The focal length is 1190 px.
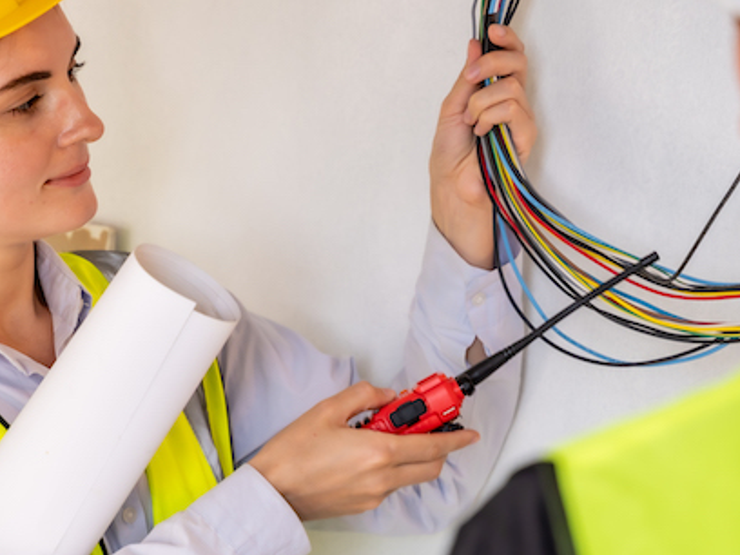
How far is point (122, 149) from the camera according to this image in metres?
1.80

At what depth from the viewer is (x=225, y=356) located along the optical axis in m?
1.43

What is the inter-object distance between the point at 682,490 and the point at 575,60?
885mm

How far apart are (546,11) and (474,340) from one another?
1.25 feet

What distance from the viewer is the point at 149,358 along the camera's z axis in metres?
1.13

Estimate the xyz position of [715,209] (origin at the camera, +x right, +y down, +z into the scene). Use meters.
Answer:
(0.36, -0.07, 1.28)

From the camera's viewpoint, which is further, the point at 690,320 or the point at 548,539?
the point at 690,320

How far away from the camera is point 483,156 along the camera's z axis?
4.31ft

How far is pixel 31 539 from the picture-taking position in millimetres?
1096

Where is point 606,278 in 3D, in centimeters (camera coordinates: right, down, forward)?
(26, 0, 132)

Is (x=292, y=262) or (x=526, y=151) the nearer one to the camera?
(x=526, y=151)

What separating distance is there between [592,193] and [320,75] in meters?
0.42

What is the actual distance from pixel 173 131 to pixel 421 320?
22.0 inches

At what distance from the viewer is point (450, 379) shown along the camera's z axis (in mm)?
1175

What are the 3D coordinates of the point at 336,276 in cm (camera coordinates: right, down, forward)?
(-5, 0, 160)

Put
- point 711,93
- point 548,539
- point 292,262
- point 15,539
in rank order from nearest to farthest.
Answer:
1. point 548,539
2. point 15,539
3. point 711,93
4. point 292,262

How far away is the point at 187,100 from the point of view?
5.64 feet

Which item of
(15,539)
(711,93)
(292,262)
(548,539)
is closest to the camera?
(548,539)

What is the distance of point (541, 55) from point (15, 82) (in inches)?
23.2

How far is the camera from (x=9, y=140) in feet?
4.09

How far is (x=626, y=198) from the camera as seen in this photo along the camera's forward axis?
135 centimetres

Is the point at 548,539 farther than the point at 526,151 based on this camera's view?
No

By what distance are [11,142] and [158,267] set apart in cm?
21
